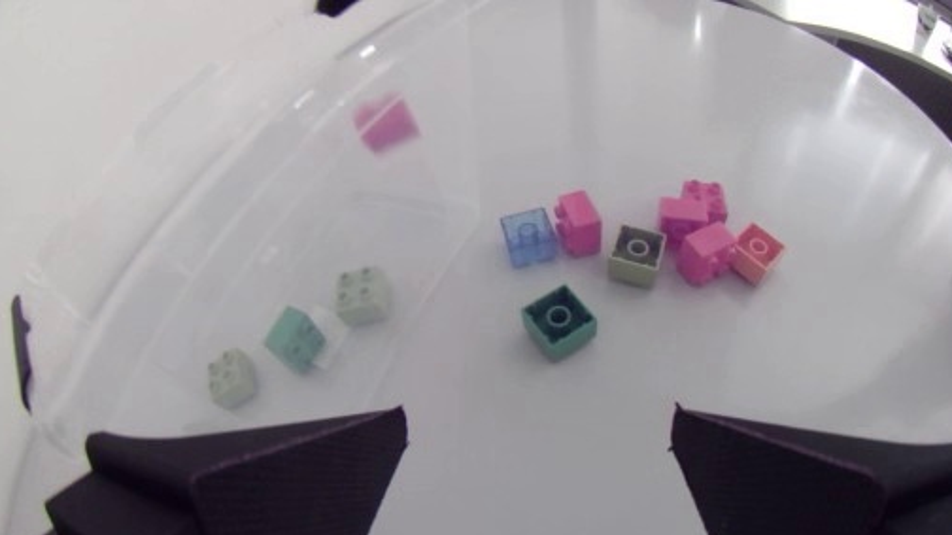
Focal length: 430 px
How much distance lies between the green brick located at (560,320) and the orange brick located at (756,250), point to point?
roughly 14.7 centimetres

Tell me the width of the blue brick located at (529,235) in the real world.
roughly 3.3 centimetres

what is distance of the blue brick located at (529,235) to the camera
roughly 27.6 centimetres

